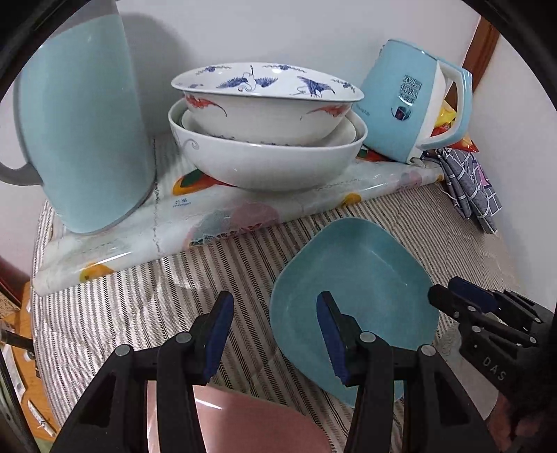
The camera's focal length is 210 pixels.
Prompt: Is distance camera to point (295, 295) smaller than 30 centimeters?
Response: Yep.

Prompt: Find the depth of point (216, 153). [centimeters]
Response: 13.3 centimeters.

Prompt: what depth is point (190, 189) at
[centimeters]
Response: 19.9 centimeters.

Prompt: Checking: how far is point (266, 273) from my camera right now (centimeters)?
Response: 17.2 centimeters.

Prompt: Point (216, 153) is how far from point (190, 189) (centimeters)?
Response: 8.0 centimeters.

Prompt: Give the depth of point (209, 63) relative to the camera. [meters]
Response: 0.186 meters.

